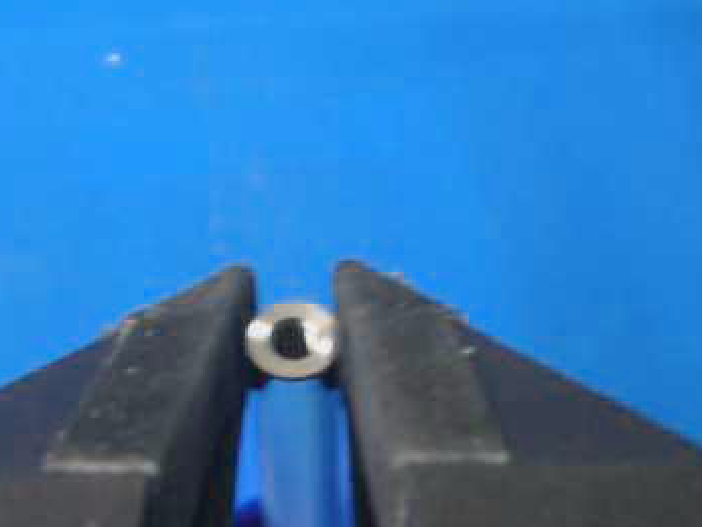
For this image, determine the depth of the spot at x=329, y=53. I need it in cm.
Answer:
30.4 centimeters.
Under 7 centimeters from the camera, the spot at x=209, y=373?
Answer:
Nope.
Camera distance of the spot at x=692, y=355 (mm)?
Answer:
269 millimeters.
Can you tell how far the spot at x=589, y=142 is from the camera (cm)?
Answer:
29.7 centimeters.
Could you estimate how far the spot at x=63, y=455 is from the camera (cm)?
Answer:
9.7 centimeters.
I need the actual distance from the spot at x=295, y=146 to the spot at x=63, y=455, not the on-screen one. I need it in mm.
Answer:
195 millimeters.
